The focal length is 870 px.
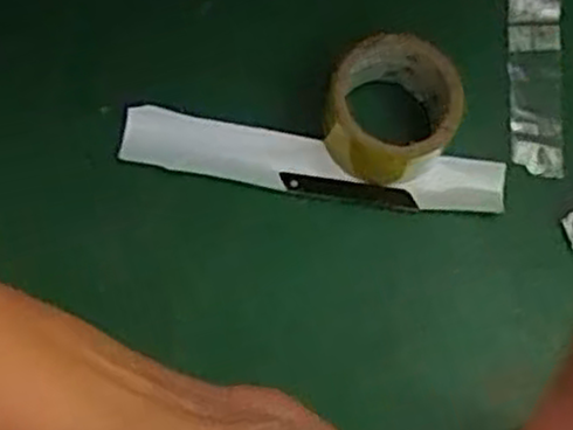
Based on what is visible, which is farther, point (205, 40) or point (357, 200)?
point (205, 40)

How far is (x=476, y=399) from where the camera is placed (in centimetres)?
62.0

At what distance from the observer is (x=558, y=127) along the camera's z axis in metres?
0.68

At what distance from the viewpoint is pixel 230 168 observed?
65.5 cm

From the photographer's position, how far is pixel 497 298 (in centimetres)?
63.8

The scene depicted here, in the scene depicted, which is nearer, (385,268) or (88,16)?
(385,268)

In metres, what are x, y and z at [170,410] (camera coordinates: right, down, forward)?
(-0.039, 0.065, 0.295)

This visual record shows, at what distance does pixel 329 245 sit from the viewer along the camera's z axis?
0.65 meters

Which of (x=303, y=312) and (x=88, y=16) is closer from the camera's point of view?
(x=303, y=312)

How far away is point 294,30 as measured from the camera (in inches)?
30.11

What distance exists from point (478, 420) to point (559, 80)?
0.27m

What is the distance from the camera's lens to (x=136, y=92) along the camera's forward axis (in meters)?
0.74

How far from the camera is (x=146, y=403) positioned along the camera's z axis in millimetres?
296

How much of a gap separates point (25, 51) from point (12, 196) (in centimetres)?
12.0

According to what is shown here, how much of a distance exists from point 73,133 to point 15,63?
73mm

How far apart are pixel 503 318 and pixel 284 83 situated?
28.0 cm

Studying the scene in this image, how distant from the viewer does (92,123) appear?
0.73 metres

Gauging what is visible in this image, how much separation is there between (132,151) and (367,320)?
212mm

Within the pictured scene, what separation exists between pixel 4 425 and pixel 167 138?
15.14 inches

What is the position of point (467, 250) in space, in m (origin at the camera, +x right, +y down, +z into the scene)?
(0.131, 0.026, 0.645)

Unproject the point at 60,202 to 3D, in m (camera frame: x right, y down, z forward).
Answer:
(-0.184, -0.010, 0.706)
